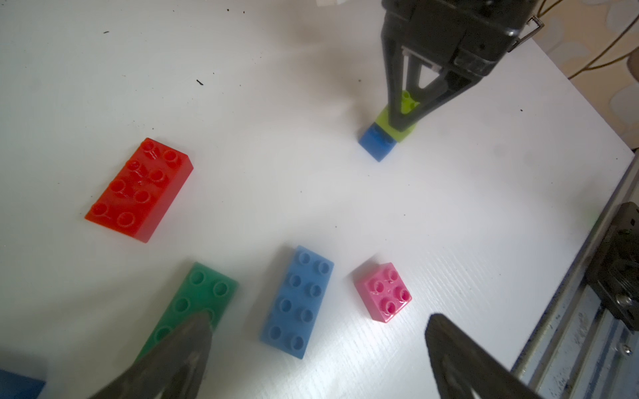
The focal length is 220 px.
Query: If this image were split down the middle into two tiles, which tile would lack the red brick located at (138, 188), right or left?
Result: right
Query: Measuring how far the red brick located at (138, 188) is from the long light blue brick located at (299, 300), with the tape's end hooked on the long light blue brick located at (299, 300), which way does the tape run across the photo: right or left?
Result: left
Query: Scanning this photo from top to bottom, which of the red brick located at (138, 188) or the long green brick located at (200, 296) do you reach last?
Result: the long green brick
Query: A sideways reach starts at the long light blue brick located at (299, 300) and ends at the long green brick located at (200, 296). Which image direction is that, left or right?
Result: left
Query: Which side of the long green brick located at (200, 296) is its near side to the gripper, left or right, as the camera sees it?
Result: right
